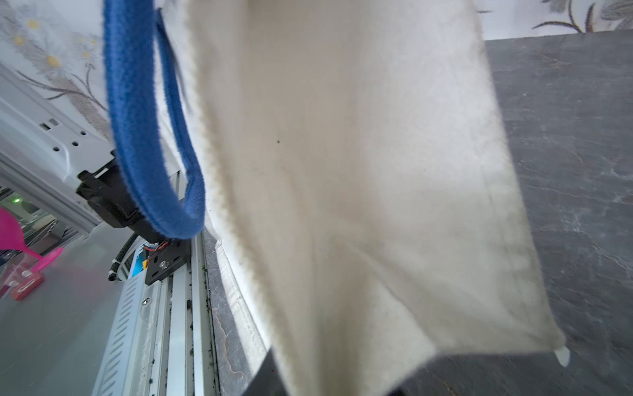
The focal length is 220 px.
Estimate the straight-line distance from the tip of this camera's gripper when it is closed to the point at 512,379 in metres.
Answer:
0.14

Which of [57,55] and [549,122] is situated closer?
[549,122]

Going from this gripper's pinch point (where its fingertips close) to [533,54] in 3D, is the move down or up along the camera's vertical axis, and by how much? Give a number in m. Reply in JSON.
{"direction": "up", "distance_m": 0.273}

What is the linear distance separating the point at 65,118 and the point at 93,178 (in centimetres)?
7.7

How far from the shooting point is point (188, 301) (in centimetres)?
30.3

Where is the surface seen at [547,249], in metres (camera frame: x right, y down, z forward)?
(0.185, 0.044, 0.182)

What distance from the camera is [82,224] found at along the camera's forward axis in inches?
23.75

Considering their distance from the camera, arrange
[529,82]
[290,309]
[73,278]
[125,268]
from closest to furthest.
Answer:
[290,309]
[529,82]
[125,268]
[73,278]

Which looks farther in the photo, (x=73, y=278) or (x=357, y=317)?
(x=73, y=278)

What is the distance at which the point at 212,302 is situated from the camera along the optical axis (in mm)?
282

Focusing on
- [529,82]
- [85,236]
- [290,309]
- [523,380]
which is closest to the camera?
[290,309]

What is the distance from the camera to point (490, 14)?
1.621 feet

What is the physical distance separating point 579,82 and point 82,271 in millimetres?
916

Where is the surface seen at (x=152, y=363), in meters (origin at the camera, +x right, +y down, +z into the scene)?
(-0.192, 0.180, 0.251)

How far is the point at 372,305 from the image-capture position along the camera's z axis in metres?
0.10

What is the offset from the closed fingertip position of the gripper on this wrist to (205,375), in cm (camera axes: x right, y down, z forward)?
(-11.4, 11.6, 12.2)

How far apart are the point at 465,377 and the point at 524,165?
0.21m

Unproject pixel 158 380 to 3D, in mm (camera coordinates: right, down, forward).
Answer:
(-173, 184, 234)

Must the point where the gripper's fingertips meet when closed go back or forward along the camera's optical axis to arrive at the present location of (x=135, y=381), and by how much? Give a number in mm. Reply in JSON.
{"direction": "forward", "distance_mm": 145}

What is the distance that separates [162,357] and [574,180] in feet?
1.52

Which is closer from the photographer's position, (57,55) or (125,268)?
(125,268)

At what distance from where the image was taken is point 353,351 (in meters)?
0.08

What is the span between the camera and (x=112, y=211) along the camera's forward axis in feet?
1.07

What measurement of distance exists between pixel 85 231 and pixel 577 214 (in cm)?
97.9

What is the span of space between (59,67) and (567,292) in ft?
2.89

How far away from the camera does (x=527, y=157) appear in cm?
25.0

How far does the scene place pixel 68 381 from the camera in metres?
0.28
